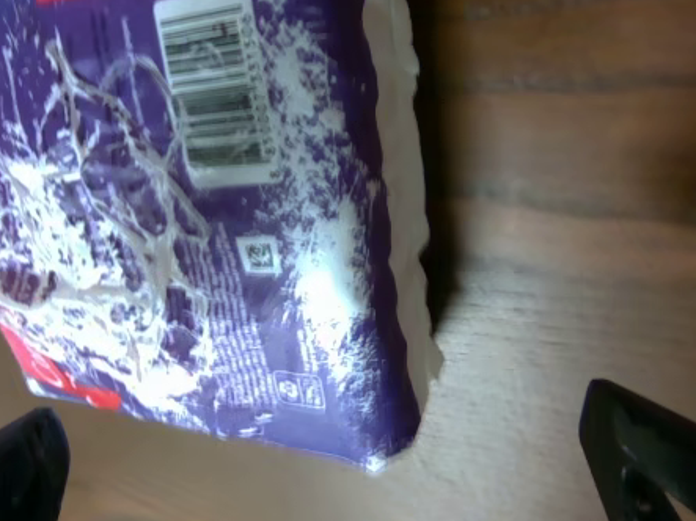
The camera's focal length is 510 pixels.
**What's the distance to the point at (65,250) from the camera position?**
11.7 centimeters

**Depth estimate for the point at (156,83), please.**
9.2 centimeters

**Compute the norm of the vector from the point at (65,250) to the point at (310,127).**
7.1 centimeters

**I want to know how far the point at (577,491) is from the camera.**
16.6 centimeters

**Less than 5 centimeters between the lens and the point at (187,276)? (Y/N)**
N

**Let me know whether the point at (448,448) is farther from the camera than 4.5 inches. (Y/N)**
Y

